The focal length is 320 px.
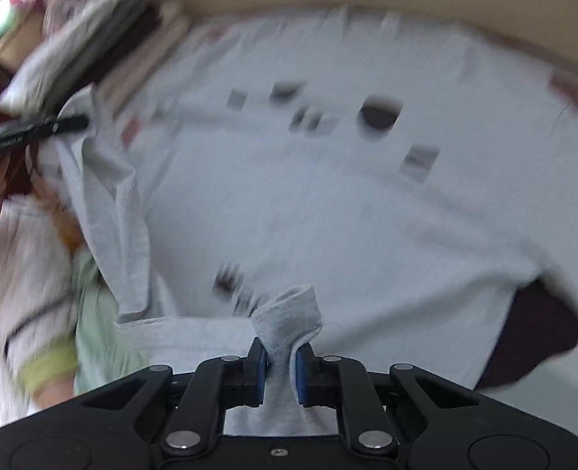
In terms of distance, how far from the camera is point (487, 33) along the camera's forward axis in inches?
12.19

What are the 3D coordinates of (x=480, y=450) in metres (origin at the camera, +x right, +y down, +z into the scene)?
(0.038, 0.040, 0.045)

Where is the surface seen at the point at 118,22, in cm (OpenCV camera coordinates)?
(-31.1, -41.7, 47.0)

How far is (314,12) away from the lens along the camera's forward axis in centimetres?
45.4

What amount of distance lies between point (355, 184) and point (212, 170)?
0.166 m

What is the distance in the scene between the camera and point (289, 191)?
31.8 centimetres

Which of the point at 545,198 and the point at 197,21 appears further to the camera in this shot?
the point at 197,21

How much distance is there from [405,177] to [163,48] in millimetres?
572

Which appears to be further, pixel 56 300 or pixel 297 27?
pixel 297 27

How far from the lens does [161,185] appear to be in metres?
0.392

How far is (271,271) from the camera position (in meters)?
0.289

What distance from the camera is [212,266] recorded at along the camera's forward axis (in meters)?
0.314

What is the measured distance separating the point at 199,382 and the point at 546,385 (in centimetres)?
24.3

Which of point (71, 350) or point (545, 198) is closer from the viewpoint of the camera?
point (545, 198)

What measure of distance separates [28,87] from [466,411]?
2.178 ft

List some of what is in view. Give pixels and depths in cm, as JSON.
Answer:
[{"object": "grey T-shirt", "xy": [327, 196], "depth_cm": 30.0}]

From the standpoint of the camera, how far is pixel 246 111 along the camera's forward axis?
1.300 ft

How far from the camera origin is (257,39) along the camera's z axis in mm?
474
